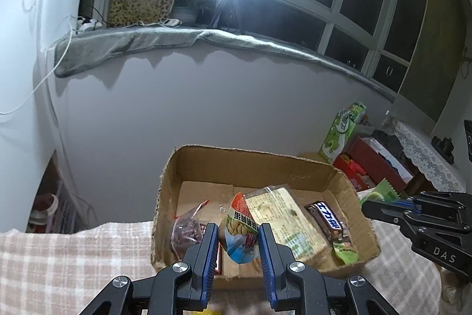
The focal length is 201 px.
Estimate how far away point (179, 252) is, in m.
0.179
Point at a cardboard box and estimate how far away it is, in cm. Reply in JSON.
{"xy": [190, 159], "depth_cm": 26.9}
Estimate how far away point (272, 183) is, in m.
0.312
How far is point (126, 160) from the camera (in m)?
0.588
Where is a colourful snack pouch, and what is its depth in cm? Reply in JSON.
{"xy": [240, 231], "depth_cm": 10.6}
